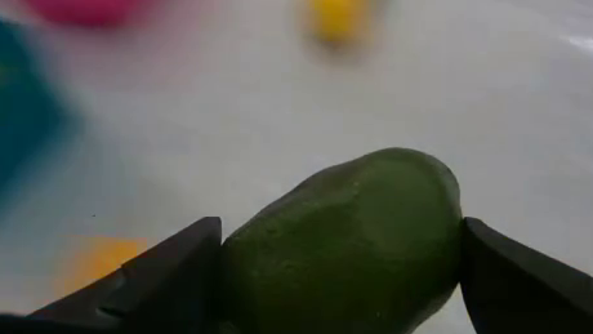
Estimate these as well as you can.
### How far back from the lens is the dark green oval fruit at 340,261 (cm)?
About 8.6 centimetres

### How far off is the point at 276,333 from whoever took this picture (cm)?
About 8.5 centimetres

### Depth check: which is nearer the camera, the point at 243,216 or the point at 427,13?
The point at 243,216

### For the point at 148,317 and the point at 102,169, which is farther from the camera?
The point at 102,169

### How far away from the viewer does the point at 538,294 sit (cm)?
About 7.3 centimetres

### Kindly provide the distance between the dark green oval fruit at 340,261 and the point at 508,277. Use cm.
About 3.3 centimetres

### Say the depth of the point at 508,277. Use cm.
About 8.1 centimetres

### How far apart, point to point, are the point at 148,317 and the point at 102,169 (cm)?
About 23.2 centimetres

